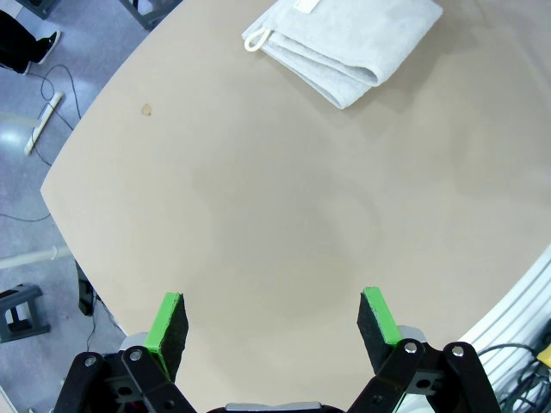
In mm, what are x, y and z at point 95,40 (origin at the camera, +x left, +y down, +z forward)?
(1054, -1012, 1427)

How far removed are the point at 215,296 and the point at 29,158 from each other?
6.476 feet

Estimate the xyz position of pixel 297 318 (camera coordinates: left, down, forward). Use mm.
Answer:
(-27, 126, 354)

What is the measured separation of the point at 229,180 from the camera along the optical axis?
367 millimetres

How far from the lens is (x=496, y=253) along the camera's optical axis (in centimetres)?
30.0

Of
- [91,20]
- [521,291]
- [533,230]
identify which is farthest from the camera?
[91,20]

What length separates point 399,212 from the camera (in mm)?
326

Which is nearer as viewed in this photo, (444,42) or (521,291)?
(444,42)

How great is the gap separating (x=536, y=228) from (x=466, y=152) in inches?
5.38

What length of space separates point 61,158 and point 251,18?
1.221ft

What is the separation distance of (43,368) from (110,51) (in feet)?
7.281

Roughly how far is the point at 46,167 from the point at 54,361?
131.8cm

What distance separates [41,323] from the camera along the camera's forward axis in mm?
1604

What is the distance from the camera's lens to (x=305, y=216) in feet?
1.145

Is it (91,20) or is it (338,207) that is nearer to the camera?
(338,207)

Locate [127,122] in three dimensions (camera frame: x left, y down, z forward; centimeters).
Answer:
(20.8, -12.7, 39.8)

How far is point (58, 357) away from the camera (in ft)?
5.201

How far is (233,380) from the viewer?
37.5cm

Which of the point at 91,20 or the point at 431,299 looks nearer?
the point at 431,299

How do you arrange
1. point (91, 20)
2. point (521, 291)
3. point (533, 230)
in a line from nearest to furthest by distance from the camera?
point (533, 230), point (521, 291), point (91, 20)

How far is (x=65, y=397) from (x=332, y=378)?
34.3 cm

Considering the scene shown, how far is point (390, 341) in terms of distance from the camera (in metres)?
0.104

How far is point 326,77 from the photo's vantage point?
33.7cm
